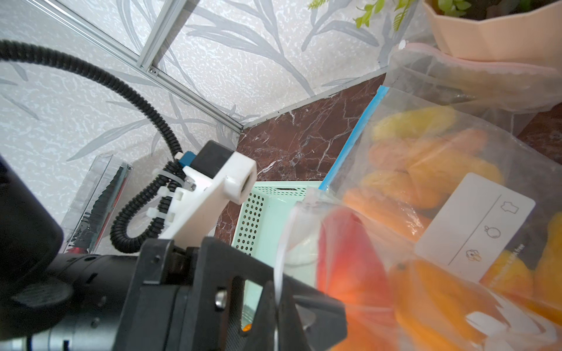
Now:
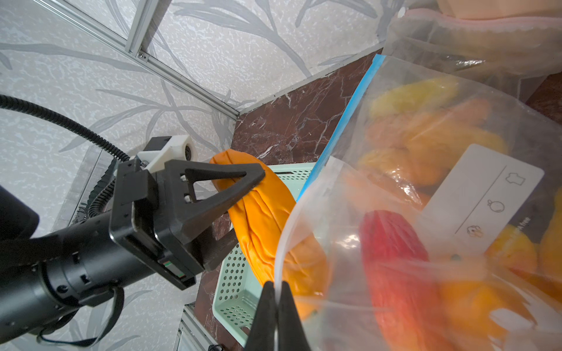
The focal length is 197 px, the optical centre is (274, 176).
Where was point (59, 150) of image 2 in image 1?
[67, 159]
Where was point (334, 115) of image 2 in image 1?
[337, 135]
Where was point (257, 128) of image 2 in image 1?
[261, 143]
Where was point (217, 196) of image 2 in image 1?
moved
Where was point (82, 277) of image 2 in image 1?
moved
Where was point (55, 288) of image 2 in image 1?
moved
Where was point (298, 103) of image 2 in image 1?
[302, 121]
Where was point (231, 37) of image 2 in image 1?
[239, 57]
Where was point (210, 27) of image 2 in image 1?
[220, 47]
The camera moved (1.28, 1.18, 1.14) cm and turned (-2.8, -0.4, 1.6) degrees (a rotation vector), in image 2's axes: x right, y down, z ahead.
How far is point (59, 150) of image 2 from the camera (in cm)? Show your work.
Same point in image 1: (67, 159)
Lens distortion: small
Without the rotation = (67, 159) rotated by (2.8, 0.4, -1.6) degrees = (68, 155)
Disparity in x = 68 - 59 = 9 px, too small to triangulate
Depth: about 52.0 cm
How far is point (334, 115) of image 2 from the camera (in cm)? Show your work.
Same point in image 1: (337, 135)
Lens distortion: small
Without the rotation = (337, 135) rotated by (2.8, 0.4, -1.6) degrees = (338, 123)
Disparity in y = 123 - 115 = 8 px, too small to triangulate
Depth: about 47.2 cm
